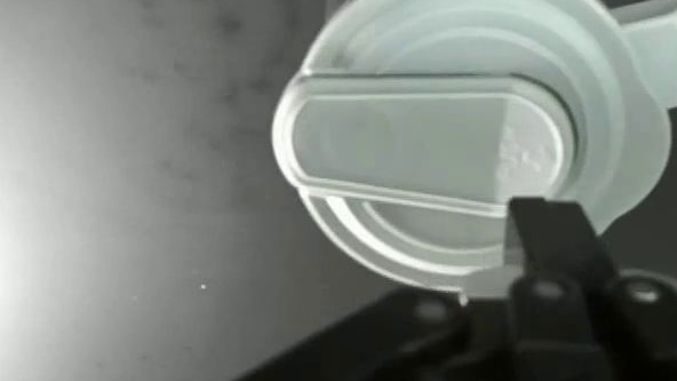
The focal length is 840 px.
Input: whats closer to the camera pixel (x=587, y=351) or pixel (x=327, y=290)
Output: pixel (x=587, y=351)
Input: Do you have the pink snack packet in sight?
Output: no
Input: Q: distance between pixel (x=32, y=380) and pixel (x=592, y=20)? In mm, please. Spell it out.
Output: four hundred seventy-seven millimetres
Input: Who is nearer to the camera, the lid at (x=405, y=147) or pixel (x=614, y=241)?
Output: the lid at (x=405, y=147)
